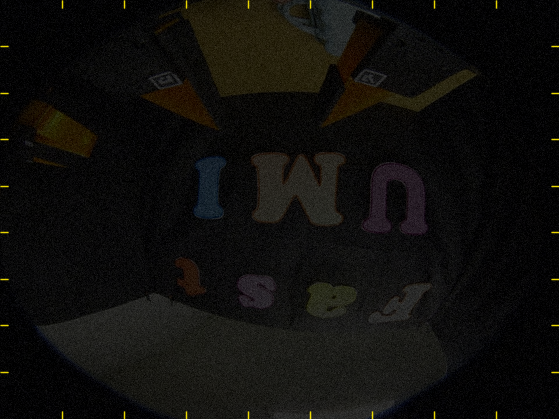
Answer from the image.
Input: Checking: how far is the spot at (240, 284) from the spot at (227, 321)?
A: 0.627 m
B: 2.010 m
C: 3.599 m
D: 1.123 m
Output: B
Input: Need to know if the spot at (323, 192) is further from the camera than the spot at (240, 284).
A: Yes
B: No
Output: B
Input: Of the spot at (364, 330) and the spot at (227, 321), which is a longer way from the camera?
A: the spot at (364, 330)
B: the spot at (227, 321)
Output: B
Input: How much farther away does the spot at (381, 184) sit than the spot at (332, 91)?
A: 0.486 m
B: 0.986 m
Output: A
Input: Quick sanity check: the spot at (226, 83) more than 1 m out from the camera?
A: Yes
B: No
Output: B
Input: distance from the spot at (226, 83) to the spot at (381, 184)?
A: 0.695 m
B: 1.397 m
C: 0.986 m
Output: A
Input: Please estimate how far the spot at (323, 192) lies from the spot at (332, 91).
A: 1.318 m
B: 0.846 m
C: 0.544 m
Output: C
